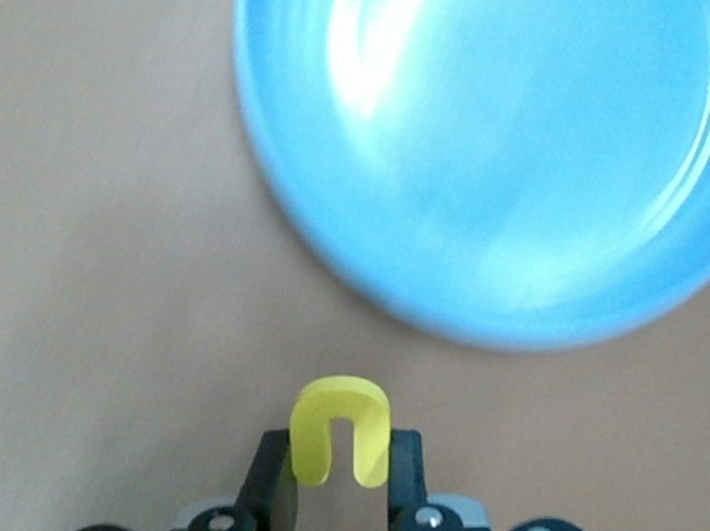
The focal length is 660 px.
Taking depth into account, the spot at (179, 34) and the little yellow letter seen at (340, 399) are 137 millimetres apart.
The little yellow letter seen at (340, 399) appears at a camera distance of 148 millimetres.
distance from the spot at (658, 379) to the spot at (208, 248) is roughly 175 millimetres
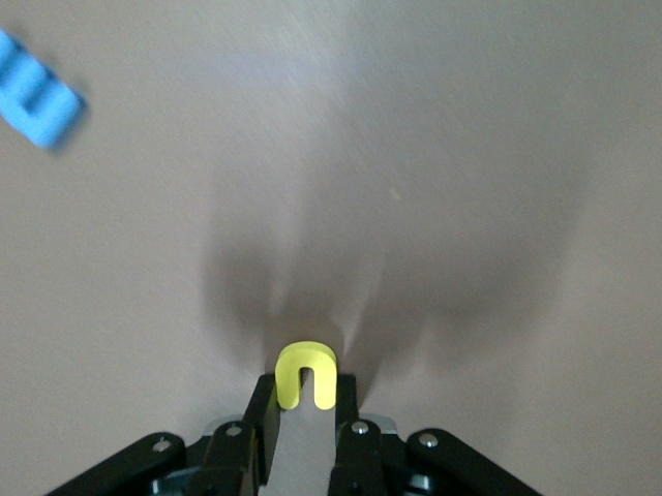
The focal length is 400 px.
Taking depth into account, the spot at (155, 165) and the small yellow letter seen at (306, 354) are 91 millimetres apart.
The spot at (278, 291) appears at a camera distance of 156 millimetres.
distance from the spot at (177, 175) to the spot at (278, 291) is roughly 59 millimetres
